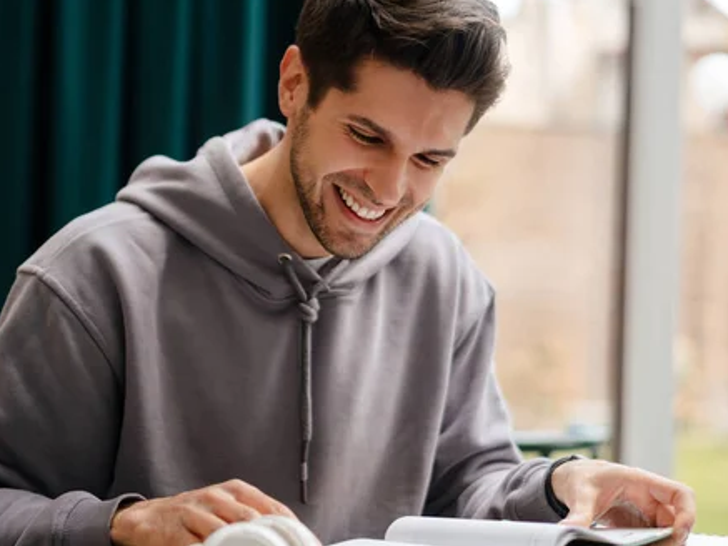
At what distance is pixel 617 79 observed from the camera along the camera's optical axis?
2993 millimetres

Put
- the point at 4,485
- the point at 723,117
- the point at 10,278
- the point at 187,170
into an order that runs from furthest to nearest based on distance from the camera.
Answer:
the point at 723,117, the point at 10,278, the point at 187,170, the point at 4,485

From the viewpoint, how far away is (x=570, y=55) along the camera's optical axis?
11.5 feet

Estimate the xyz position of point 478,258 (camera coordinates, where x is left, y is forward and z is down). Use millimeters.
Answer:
(-336, 3609, -41)

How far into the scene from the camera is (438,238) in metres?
1.63

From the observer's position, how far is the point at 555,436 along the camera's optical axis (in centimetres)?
215

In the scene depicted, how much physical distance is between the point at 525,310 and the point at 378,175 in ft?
8.70

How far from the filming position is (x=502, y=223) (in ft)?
12.7

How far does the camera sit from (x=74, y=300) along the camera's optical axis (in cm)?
127

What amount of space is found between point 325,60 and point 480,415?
1.63 ft

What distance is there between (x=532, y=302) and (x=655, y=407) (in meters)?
1.11

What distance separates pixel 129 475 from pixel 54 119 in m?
1.02

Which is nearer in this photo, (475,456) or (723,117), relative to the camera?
(475,456)

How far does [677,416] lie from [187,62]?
1.47 meters

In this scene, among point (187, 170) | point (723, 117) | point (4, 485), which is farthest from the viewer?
point (723, 117)

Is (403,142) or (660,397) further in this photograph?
(660,397)

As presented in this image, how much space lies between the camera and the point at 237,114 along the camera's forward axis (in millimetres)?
2212

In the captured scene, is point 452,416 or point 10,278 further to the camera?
point 10,278

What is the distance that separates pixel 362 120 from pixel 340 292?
0.23 m

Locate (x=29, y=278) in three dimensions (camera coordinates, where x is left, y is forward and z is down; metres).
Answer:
(0.35, 1.28, 0.01)

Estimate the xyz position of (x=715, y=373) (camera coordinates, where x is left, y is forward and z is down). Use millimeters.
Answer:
(-1263, 4433, 362)

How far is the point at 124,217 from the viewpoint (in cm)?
140

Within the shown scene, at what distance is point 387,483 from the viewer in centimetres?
149
